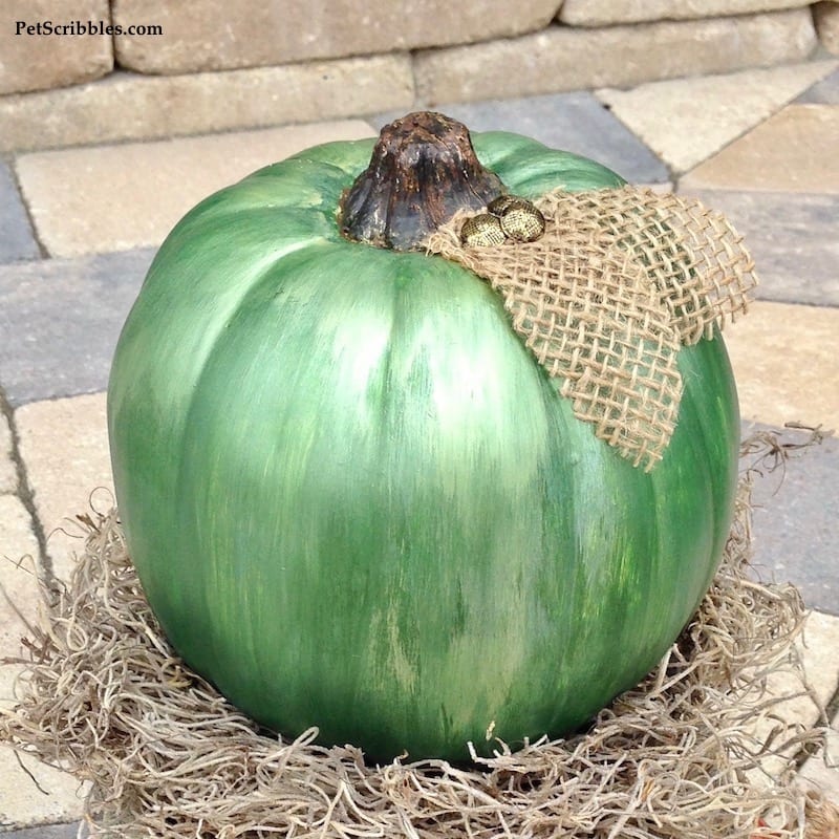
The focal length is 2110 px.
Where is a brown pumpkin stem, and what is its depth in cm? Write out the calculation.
Location: (416, 183)
Endpoints: (343, 233), (471, 143)
Span in pixels = √((471 − 343)² + (233 − 143)²) = 156 px
Actual span ≈ 5.8 cm
Depth = focal length × actual span / span in pixels = 2110 × 5.8 / 156 = 78.4 cm
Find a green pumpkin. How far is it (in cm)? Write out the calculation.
Location: (396, 479)
Endpoints: (145, 285), (648, 668)
Span in pixels = √((648 − 145)² + (668 − 285)²) = 632 px
Actual span ≈ 22.6 cm
Depth = focal length × actual span / span in pixels = 2110 × 22.6 / 632 = 75.5 cm
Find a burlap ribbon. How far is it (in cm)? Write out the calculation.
Location: (616, 300)
Endpoints: (461, 215), (679, 372)
Span in pixels = √((679 − 461)² + (372 − 215)²) = 269 px
Actual span ≈ 9.7 cm
Depth = focal length × actual span / span in pixels = 2110 × 9.7 / 269 = 76.1 cm
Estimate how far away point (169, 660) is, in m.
0.843
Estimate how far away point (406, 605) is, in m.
0.742
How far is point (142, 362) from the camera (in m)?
0.786
